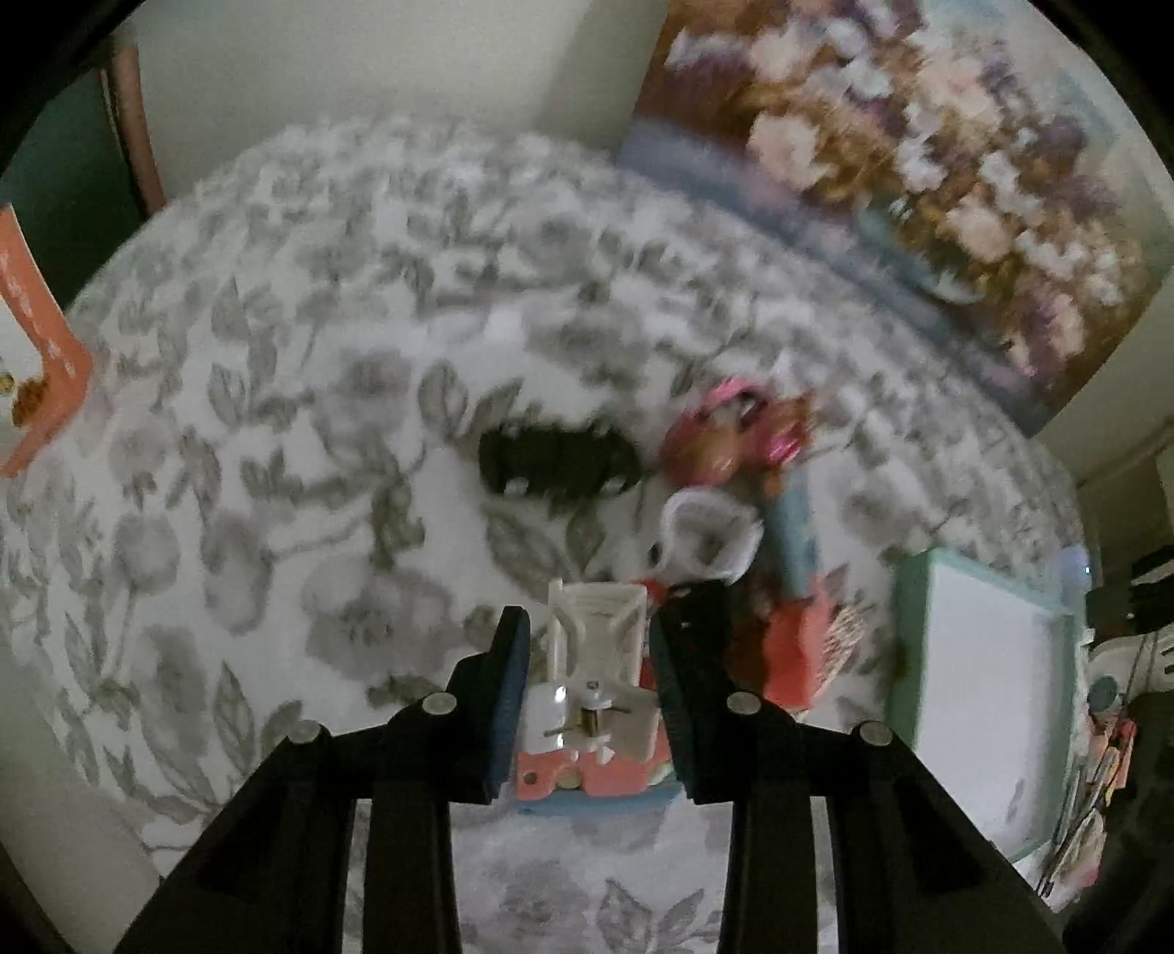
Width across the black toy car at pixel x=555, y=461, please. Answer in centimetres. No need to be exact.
around 4 cm
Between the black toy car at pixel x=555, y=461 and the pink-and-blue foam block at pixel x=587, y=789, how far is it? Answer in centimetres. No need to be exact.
around 14 cm
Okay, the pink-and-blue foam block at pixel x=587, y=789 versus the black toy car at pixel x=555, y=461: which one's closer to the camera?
the pink-and-blue foam block
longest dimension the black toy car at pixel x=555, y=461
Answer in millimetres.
around 74 mm
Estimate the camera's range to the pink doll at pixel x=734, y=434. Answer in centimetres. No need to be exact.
around 21 cm
